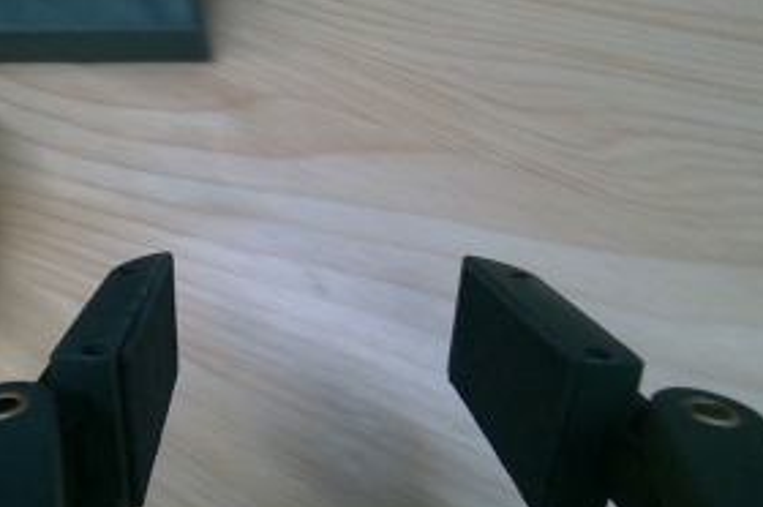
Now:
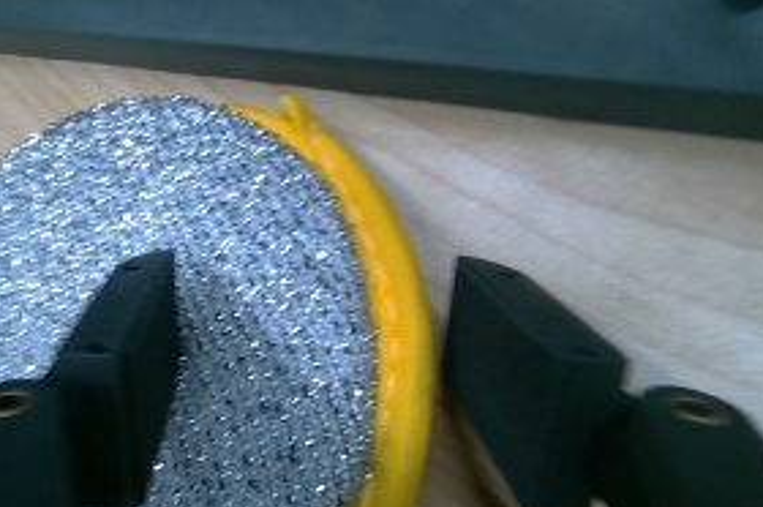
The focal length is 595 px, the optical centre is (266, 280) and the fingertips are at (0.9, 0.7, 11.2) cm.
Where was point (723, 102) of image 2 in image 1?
[151, 36]
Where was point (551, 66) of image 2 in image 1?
[63, 25]
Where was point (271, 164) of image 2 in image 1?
out of view
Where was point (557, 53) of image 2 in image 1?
[65, 18]
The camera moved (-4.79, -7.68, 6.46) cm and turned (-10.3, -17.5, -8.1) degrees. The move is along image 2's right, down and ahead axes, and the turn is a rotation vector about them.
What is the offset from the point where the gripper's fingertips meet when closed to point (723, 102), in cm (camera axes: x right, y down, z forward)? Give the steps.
Same point in image 1: (151, 36)
Lens distortion: small
Without the rotation = (151, 36) rotated by (10.3, 17.5, 8.1) degrees = (379, -102)
Parallax in x = 379 − 723 = -344 px
Pixels from centre = 379 − 266 = 113 px
Depth = (focal length × move right − pixels from centre × move ahead) / parallax = (595 × (-4.79) − 113 × 6.46) / (-344) = (-2850.05 − 729.98) / (-344) = -3580.03 / (-344) = 10.4 cm
Right of the camera = (x − centre x) × depth / focal length = (723 − 266) × 10.4 / 595 = 8.0 cm
Down from the camera = (y − centre y) × depth / focal length = (102 − 280) × 10.4 / 595 = -3.1 cm
From the fingertips = (right, down, depth) − fingertips = (8.0, -3.1, 10.4) − (0.9, 0.7, 11.2) = (7.1, -3.8, -0.8) cm
Is that point where the fingertips would close? no
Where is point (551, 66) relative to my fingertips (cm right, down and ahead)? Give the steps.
Same point in image 1: (63, 25)
Lens distortion: small
Without the rotation = (63, 25) rotated by (10.3, 17.5, 8.1) degrees = (289, -113)
Parallax in x = 289 − 551 = -262 px
Pixels from centre = 289 − 266 = 23 px
Depth = (focal length × move right − pixels from centre × move ahead) / parallax = (595 × (-4.79) − 23 × 6.46) / (-262) = (-2850.05 − 148.58) / (-262) = -2998.63 / (-262) = 11.4 cm
Right of the camera = (x − centre x) × depth / focal length = (551 − 266) × 11.4 / 595 = 5.5 cm
Down from the camera = (y − centre y) × depth / focal length = (66 − 280) × 11.4 / 595 = -4.1 cm
From the fingertips = (right, down, depth) − fingertips = (5.5, -4.1, 11.4) − (0.9, 0.7, 11.2) = (4.6, -4.8, 0.2) cm
Is that point where the fingertips would close? no
